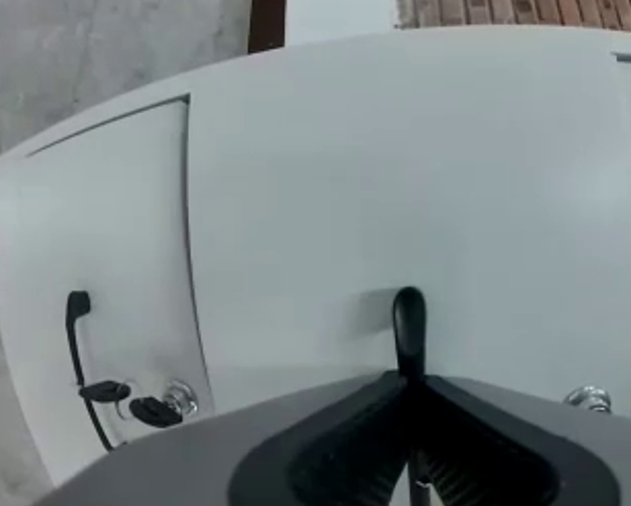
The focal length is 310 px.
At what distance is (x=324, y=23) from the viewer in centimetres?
64.0

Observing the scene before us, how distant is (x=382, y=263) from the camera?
11.9 cm

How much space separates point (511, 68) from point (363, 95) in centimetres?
6.3

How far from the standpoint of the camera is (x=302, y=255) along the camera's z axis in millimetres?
130

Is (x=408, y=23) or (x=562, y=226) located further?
(x=408, y=23)

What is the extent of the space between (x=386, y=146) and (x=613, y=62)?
114 millimetres

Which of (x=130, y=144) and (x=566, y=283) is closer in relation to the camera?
(x=566, y=283)

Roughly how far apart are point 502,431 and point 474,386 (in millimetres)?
30

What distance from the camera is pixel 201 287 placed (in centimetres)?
14.9

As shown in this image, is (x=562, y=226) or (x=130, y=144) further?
(x=130, y=144)

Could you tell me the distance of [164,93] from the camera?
6.03 inches

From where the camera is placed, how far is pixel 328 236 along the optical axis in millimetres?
126

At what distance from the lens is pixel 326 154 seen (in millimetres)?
124

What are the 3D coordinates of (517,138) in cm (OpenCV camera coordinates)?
(7.6, -4.5, 9.7)

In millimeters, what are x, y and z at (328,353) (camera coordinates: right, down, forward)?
(4, 42, 129)

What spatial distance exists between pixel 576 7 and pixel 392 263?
2.983ft

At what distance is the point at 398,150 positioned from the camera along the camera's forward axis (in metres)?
0.11

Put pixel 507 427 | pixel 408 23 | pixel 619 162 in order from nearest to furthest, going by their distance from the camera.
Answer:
pixel 507 427 → pixel 619 162 → pixel 408 23

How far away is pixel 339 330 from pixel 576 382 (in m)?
0.10

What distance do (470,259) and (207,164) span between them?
124mm

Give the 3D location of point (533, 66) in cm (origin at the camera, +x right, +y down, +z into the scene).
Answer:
(8.4, -7.7, 9.2)

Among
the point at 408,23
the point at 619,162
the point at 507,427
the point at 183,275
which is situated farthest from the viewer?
the point at 408,23

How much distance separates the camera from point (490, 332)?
0.11 metres
